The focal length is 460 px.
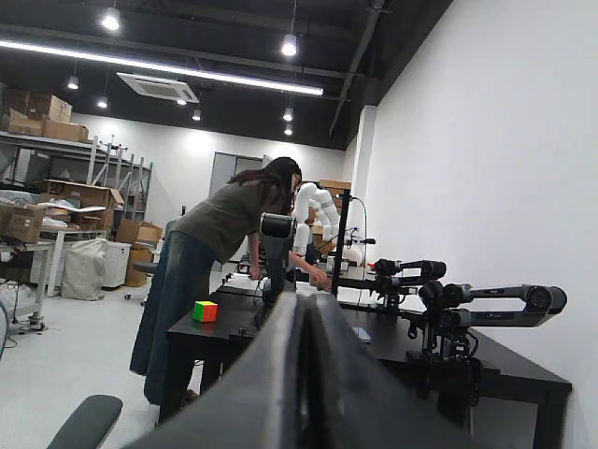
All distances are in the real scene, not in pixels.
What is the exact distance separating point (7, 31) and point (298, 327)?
6.763 ft

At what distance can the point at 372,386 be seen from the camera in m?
0.075

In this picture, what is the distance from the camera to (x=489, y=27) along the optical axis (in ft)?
2.542

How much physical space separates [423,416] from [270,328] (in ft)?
0.125

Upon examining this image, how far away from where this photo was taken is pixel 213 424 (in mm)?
63

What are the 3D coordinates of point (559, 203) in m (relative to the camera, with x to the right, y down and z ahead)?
(0.272, -0.001, 0.489)

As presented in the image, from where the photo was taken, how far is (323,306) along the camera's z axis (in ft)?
0.349

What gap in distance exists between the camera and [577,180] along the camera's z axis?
0.478 meters

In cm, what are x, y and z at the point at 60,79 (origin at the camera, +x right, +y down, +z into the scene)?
(-94.7, -49.2, 184.3)

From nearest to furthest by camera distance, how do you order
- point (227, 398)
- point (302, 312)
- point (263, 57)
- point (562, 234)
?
1. point (227, 398)
2. point (302, 312)
3. point (562, 234)
4. point (263, 57)

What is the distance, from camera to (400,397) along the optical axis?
0.073 meters

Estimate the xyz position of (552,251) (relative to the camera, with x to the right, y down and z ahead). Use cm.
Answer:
(25.5, 4.7, 46.9)

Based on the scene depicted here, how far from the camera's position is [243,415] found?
0.215 ft

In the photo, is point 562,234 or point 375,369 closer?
point 375,369

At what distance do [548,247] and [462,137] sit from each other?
0.988ft

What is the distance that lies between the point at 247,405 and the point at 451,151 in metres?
0.738

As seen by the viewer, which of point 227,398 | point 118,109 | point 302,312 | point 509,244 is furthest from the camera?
point 118,109

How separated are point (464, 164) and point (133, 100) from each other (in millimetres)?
1601

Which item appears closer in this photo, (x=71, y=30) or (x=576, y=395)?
(x=576, y=395)

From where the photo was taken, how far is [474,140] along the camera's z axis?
0.698 metres

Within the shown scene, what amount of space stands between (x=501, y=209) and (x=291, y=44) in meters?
1.168

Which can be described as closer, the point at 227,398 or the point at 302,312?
the point at 227,398

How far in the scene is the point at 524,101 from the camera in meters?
0.612
